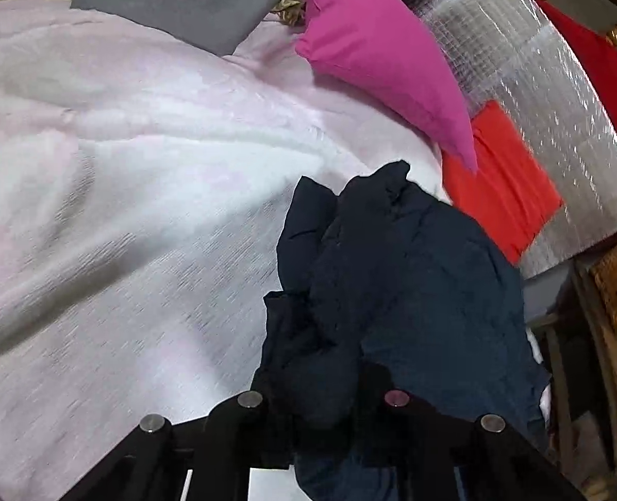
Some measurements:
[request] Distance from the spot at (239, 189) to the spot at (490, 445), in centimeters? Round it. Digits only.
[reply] 24
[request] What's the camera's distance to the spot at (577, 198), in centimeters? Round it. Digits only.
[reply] 75
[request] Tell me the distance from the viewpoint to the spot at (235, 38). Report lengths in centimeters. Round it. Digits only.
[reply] 38
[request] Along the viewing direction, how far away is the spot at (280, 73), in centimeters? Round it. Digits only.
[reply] 44
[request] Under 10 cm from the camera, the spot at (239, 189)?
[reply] No
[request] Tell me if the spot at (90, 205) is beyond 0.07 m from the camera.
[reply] Yes
